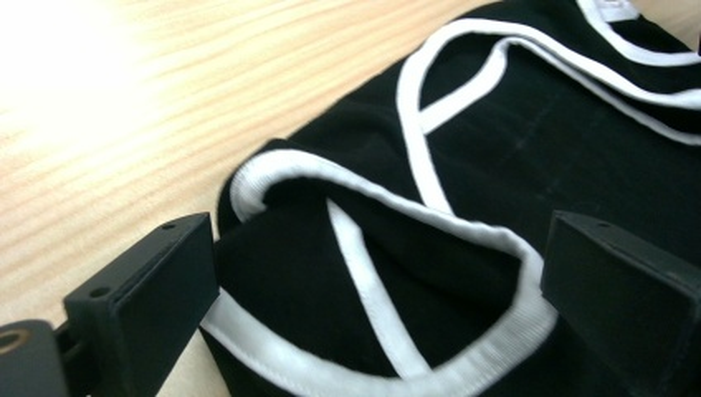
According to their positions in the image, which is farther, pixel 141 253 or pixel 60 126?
pixel 60 126

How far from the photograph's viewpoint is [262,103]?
0.537 ft

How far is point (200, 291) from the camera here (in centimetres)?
8.4

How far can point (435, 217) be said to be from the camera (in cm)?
12.2

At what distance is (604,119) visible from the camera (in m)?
0.184

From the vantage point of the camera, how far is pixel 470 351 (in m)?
0.100

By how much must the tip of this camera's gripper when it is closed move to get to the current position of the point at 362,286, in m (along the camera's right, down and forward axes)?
(-0.006, 0.018, -0.009)

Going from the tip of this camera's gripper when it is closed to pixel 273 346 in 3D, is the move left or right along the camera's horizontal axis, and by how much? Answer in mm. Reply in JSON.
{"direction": "left", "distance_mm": 30}

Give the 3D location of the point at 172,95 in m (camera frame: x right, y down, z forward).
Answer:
(-0.079, -0.046, 0.158)

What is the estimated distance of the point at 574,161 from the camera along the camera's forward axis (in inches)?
6.63

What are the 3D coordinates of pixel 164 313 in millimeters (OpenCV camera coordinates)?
(-36, 22, 69)

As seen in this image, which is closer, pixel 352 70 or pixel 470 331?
pixel 470 331

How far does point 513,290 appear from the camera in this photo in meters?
0.111

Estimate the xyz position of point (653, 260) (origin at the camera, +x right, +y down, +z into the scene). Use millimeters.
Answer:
(55, 11, 65)

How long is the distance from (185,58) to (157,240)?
0.417 ft

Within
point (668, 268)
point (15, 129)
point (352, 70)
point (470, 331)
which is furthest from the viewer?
point (352, 70)

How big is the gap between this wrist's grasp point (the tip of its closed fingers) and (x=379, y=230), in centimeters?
0.5

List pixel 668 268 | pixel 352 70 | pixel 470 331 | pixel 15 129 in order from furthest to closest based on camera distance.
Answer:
pixel 352 70
pixel 15 129
pixel 470 331
pixel 668 268

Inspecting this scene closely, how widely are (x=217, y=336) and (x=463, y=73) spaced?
0.540 ft

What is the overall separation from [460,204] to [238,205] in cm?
8.6

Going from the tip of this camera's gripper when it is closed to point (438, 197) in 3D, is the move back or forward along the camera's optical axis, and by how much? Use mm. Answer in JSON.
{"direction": "forward", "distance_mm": 29}

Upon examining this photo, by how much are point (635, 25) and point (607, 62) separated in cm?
5.6

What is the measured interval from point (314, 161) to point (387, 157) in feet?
0.129

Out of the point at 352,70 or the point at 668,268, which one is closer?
the point at 668,268

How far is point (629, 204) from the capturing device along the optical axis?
0.162 meters

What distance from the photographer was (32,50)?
0.522 feet

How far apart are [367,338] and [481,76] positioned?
0.485ft
